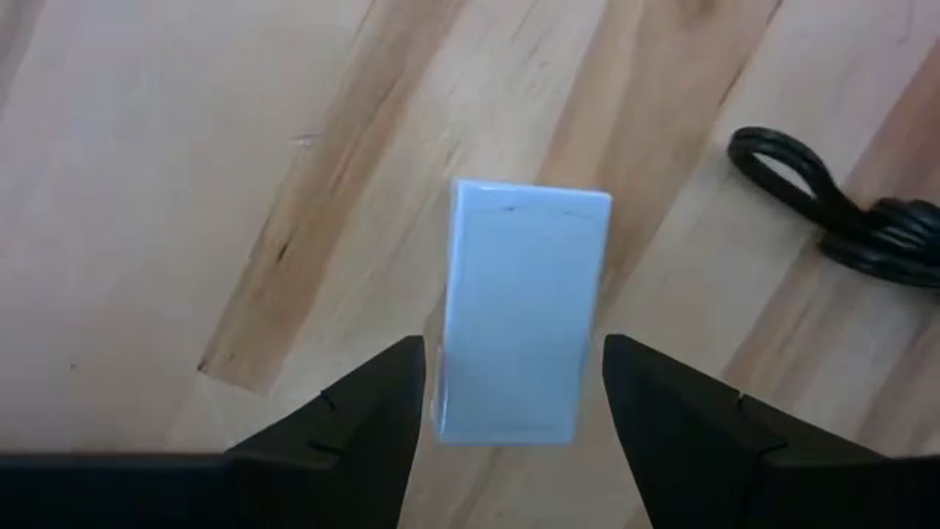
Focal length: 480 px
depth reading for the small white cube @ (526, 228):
4.0 in.
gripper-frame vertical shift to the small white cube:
Up 1.1 in.
